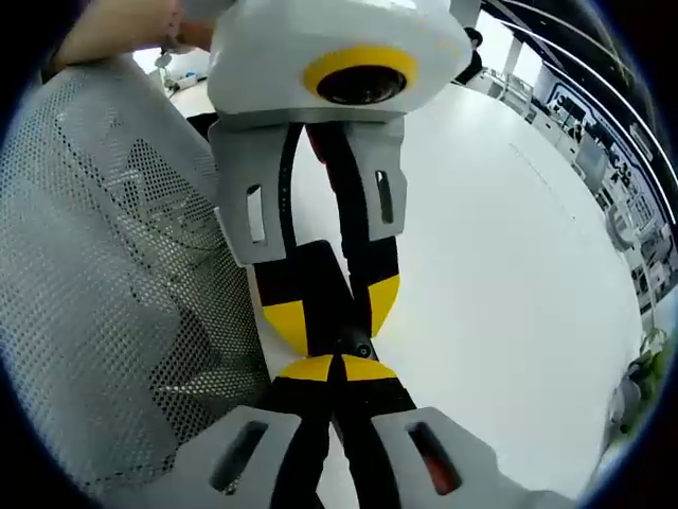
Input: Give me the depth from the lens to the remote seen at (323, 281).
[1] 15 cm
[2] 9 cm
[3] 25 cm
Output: [1] 15 cm
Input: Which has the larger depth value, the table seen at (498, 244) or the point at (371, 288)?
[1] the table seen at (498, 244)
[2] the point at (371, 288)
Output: [1] the table seen at (498, 244)
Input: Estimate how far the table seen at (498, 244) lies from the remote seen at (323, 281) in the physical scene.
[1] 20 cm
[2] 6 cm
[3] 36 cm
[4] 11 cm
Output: [1] 20 cm
